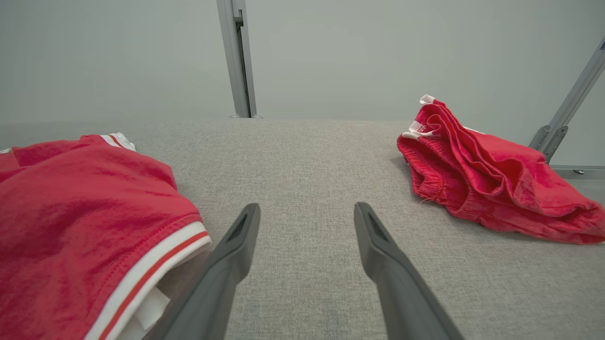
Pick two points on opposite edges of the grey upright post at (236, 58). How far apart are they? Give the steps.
Physical size ≈ 6.6 cm
Opposite edges: (226, 60), (250, 57)
Size in pixels = sqrt((250 - 226)^2 + (60 - 57)^2) = 24 px
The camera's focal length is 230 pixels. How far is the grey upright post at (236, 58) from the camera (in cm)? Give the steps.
Distance = focal length * physical size / size in pixels = 230 * 6.6 / 24 = 63.2 cm
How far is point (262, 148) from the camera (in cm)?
29.1
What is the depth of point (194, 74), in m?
0.649
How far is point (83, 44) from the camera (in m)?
0.595
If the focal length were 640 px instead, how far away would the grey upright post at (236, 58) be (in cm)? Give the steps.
Distance = focal length * physical size / size in pixels = 640 * 6.6 / 24 = 176.0 cm
